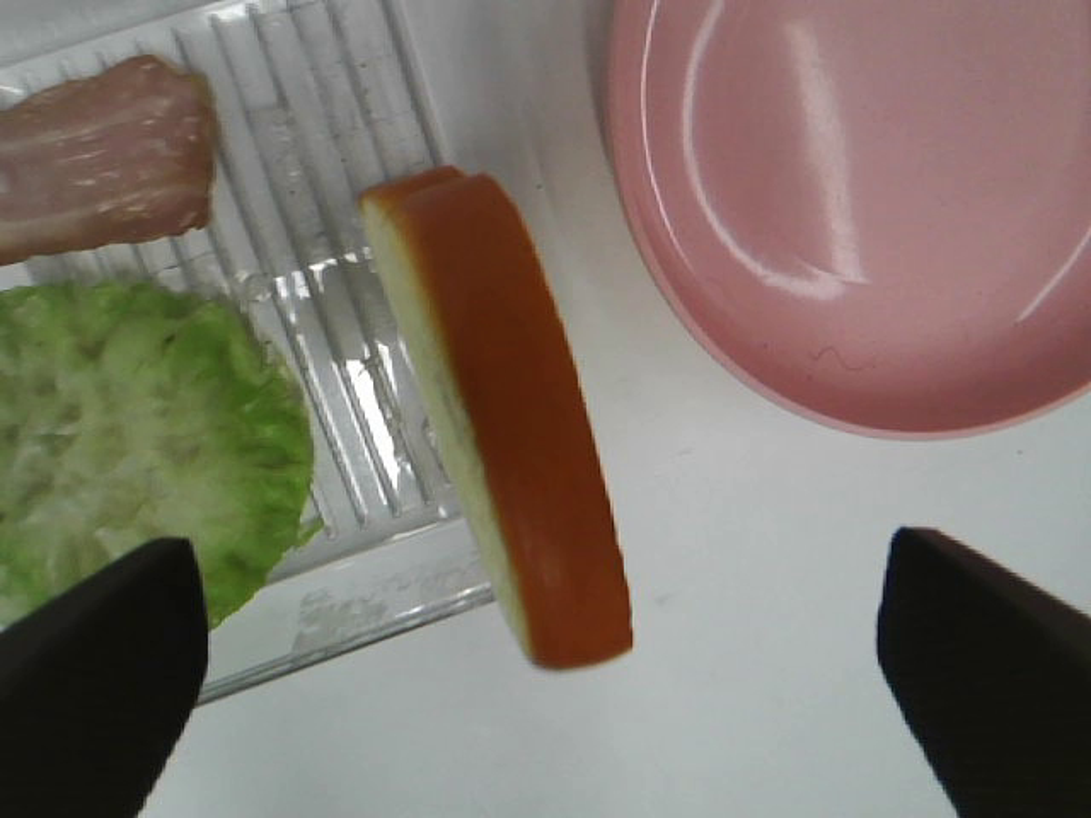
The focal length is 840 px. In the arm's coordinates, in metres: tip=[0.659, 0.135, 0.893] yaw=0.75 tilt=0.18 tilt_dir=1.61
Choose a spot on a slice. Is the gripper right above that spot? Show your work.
Slice: at (456, 263)
Where the gripper would land: (526, 538)
Error right in the image: about -0.011 m
Error up in the image: about 0.043 m
Image right, in the arm's axes = (cos(yaw), sin(yaw)) = (cos(0.75), sin(0.75)) = (0.732, 0.682)
Image up, in the arm's axes = (-sin(yaw), cos(yaw)) = (-0.682, 0.732)
Move = error right * image right + error up * image up = -0.011 * (0.732, 0.682) + 0.043 * (-0.682, 0.732) = (-0.037, 0.024) m
New position = tip + move = (0.659, 0.135) + (-0.037, 0.024) = (0.622, 0.159) m
Distance to move = sqrt((-0.037)^2 + 0.024^2) = 0.044 m
Lined up (within 0.02 m)? 0.044 >= 0.02, so no
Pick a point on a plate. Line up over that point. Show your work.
Plate: at (854, 178)
Where the gripper would land: (526, 538)
Error right in the image: about 0.121 m
Error up in the image: about 0.059 m
Image right, in the arm's axes = (cos(yaw), sin(yaw)) = (cos(0.75), sin(0.75)) = (0.732, 0.682)
Image up, in the arm's axes = (-sin(yaw), cos(yaw)) = (-0.682, 0.732)
Move = error right * image right + error up * image up = 0.121 * (0.732, 0.682) + 0.059 * (-0.682, 0.732) = (0.048, 0.126) m
New position = tip + move = (0.659, 0.135) + (0.048, 0.126) = (0.707, 0.261) m
Distance to move = sqrt(0.048^2 + 0.126^2) = 0.135 m
Lined up already (within 0.02 m)? 0.135 >= 0.02, so no
